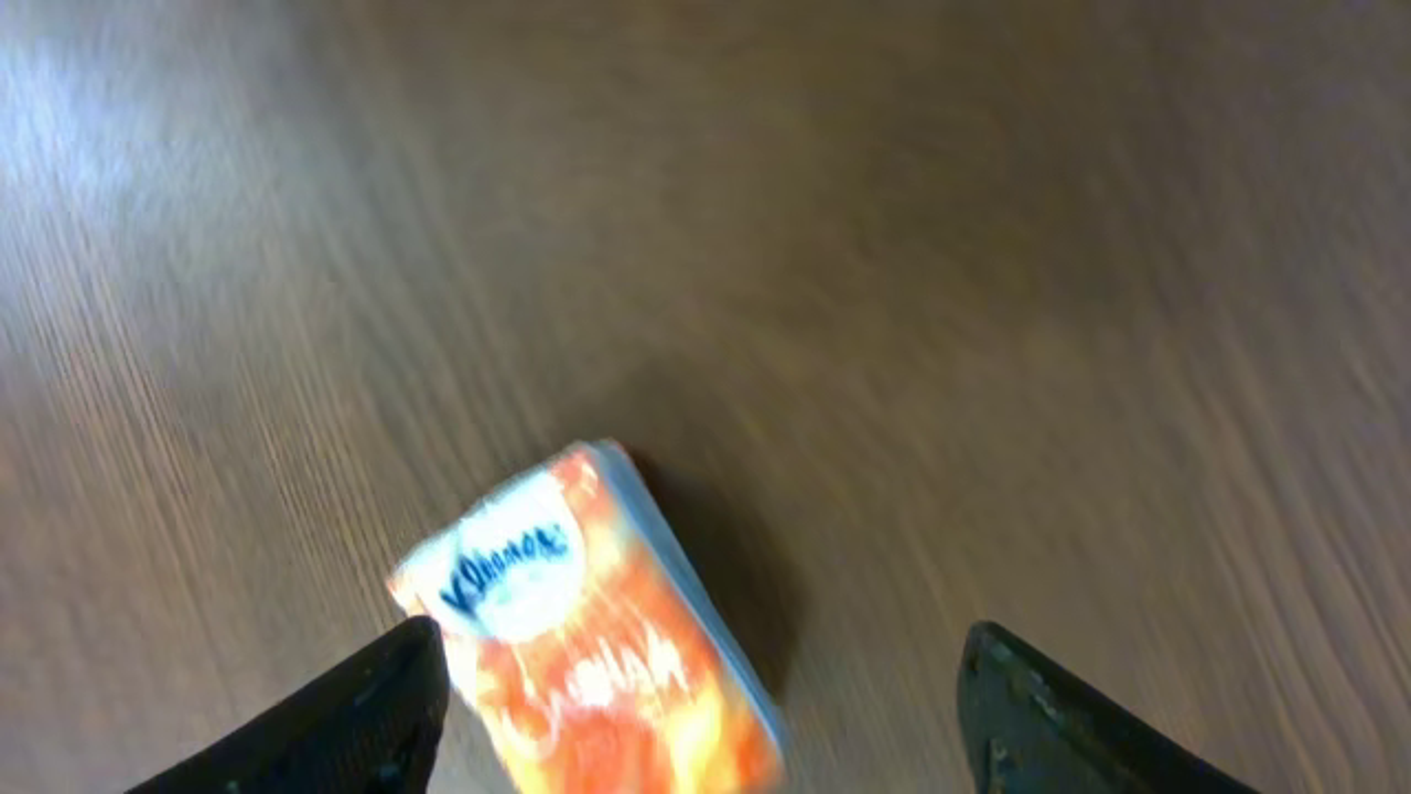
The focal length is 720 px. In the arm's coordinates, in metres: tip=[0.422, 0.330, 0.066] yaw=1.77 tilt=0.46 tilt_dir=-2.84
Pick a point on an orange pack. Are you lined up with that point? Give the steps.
Orange pack: at (605, 680)
Spot straight below the gripper: (716, 554)
Offset right in the picture ≈ -0.020 m
Offset up in the picture ≈ -0.018 m
Picture right, in the arm's axes = (cos(yaw), sin(yaw)) = (cos(1.77), sin(1.77)) = (-0.198, 0.980)
Picture up, in the arm's axes = (-sin(yaw), cos(yaw)) = (-0.980, -0.198)
Move = offset right · picture right + offset up · picture up = -0.020 · (-0.198, 0.980) + (-0.018) · (-0.980, -0.198) = (0.022, -0.016) m
Target = tip + move = (0.422, 0.330) + (0.022, -0.016) = (0.444, 0.314) m
Distance to move = √(0.022² + (-0.016)²) = 0.027 m
Lined up (within 0.02 m)? 0.027 ≥ 0.02, so no
